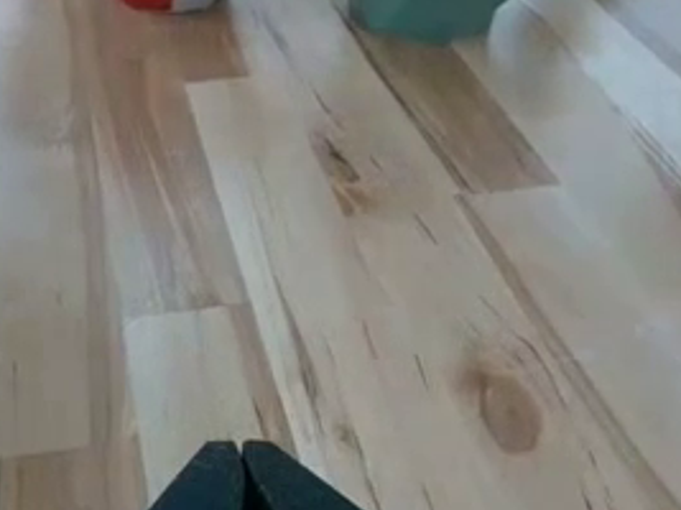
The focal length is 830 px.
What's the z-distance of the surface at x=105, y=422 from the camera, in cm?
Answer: Somewhere near 23.5 cm.
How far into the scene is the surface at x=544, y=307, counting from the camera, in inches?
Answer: It's about 11.5 in away.
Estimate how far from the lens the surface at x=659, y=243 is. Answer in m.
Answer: Depth: 0.325 m.
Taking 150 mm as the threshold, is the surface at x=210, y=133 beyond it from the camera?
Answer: yes
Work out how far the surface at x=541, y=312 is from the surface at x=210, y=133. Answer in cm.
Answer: About 15.2 cm, straight-line.
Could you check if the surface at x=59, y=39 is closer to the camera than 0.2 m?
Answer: no
